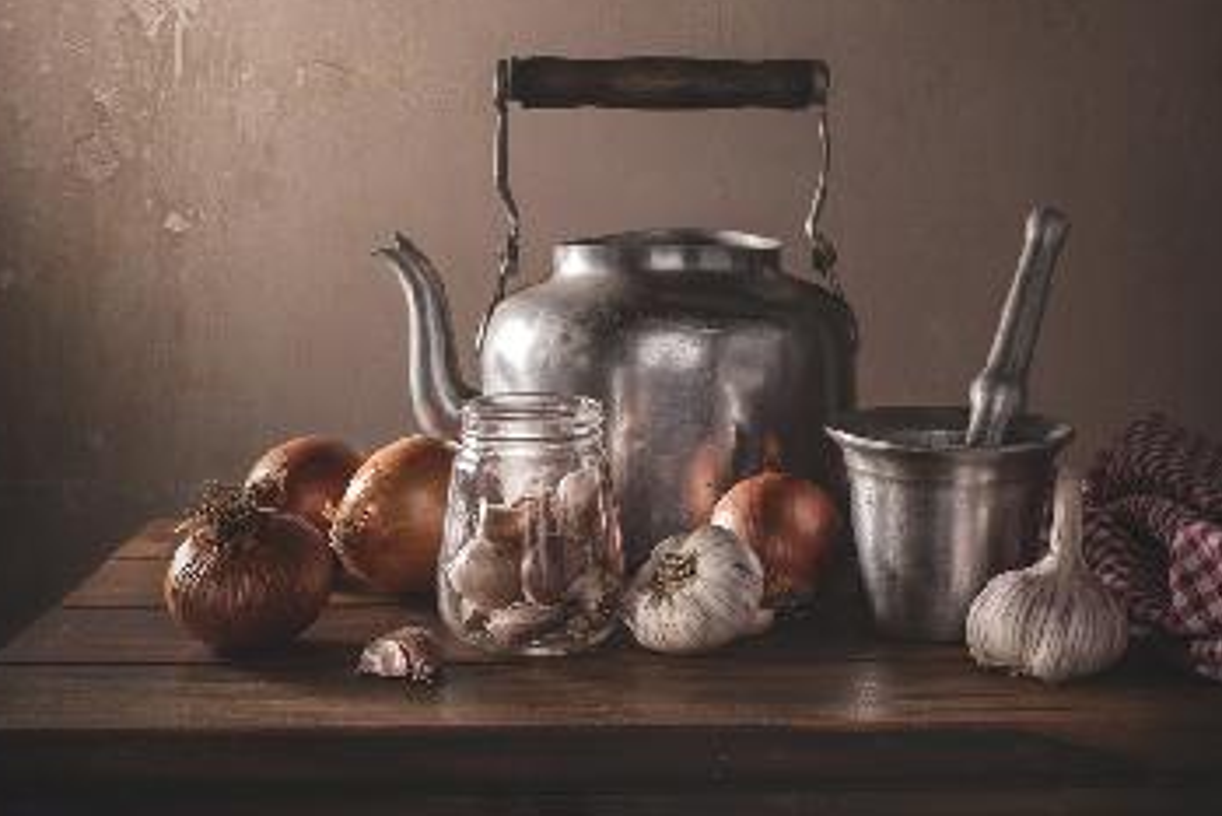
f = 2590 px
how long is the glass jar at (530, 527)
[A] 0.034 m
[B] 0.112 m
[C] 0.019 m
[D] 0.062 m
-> B
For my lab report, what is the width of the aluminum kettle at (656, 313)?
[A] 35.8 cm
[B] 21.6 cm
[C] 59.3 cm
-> B
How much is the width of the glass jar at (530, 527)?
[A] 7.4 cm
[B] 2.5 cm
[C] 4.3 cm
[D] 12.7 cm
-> A
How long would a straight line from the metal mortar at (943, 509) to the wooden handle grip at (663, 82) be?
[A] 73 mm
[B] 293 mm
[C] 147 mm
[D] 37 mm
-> B
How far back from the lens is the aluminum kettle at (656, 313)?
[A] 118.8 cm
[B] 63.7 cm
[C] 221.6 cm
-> A
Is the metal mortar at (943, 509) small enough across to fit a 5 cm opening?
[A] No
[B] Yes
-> A
